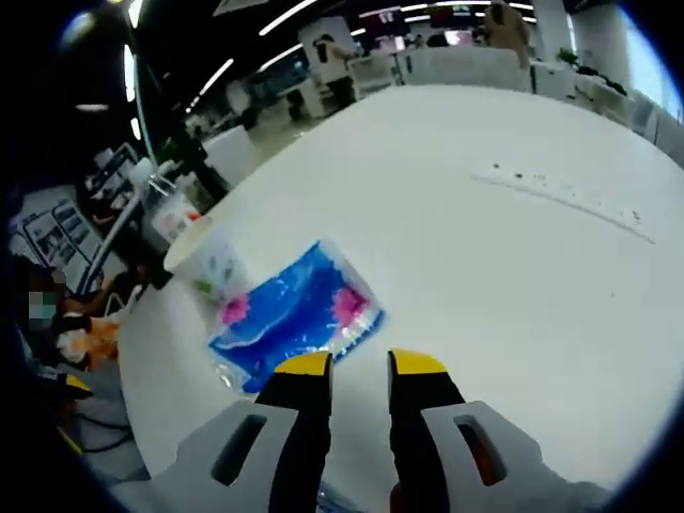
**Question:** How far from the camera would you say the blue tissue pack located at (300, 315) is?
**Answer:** 164 mm

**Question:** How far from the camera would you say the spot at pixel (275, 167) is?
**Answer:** 437 mm

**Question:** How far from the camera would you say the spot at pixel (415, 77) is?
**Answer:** 2910 mm

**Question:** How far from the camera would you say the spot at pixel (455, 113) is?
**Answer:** 375 mm

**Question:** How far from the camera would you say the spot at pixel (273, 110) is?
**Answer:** 3631 mm

